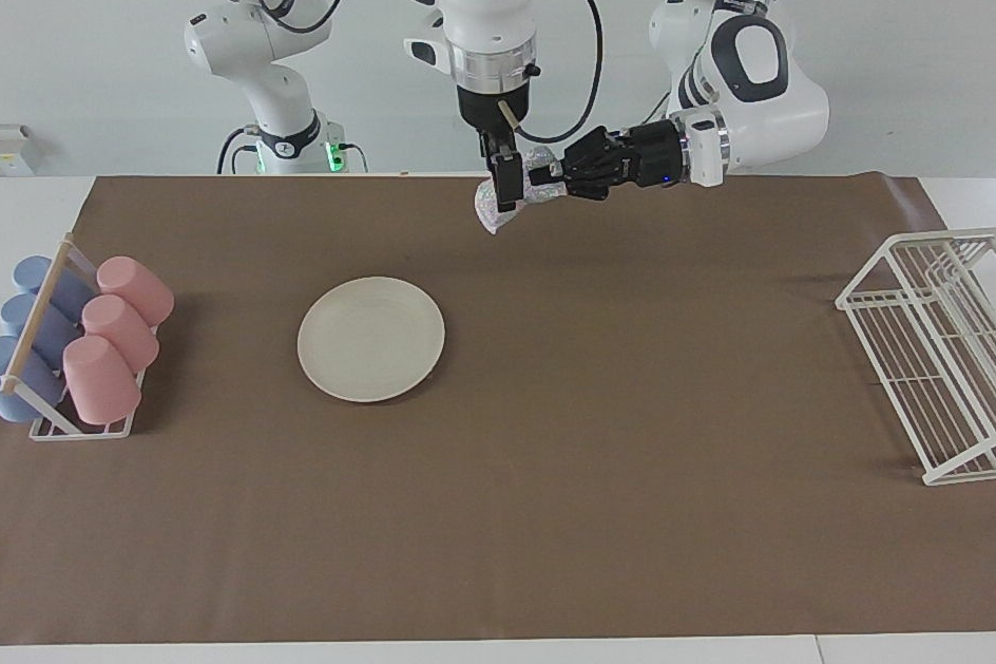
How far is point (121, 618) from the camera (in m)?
0.792
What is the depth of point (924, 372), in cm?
99.1
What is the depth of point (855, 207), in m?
1.220
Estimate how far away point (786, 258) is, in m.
1.139
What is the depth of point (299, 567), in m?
0.828
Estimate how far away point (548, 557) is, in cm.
84.2
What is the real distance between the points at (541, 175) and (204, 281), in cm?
63.7
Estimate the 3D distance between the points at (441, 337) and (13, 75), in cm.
154.8
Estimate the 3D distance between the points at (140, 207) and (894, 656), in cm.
133.7
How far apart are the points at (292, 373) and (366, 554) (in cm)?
29.9
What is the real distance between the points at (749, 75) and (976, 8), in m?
1.456
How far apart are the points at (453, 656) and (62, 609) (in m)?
0.482
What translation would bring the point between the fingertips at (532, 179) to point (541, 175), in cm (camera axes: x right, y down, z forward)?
1.0, -0.2, -1.7
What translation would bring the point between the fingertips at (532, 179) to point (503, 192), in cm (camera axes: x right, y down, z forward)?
-3.7, 3.2, -9.8
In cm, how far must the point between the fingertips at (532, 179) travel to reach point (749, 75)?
27.2
